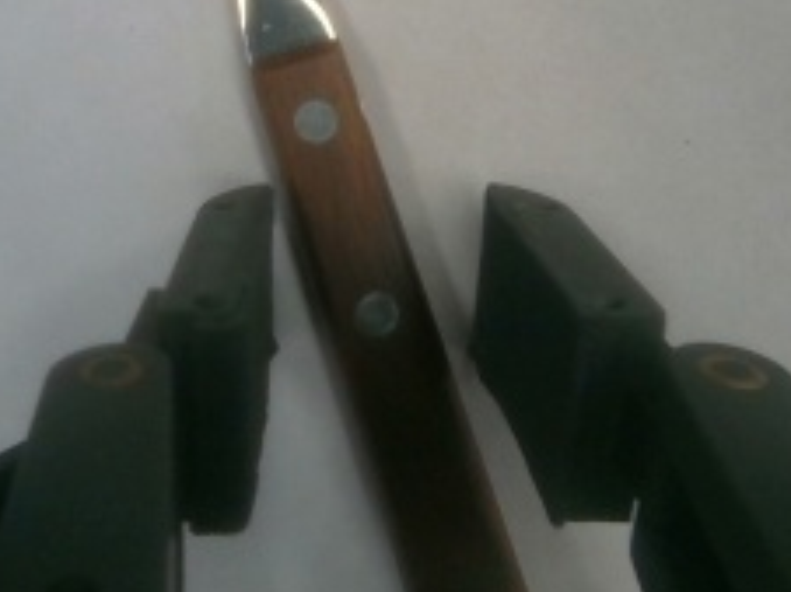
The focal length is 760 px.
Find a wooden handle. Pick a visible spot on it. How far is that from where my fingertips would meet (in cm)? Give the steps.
Where the fingertips would meet: at (370, 251), depth ~ 11.2 cm
Wooden handle: at (456, 565), depth ~ 10.7 cm
Ahead = object depth - fingertip depth = 10.7 - 11.2 = -0.5 cm
Right of the fingertips ~ 1.2 cm
Down from the fingertips ~ 4.4 cm
Total distance = sqrt(ahead**2 + right**2 + down**2) = sqrt((-0.5)**2 + 1.2**2 + 4.4**2) = 4.6 cm
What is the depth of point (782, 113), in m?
0.11
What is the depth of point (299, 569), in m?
0.11
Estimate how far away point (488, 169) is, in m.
0.11
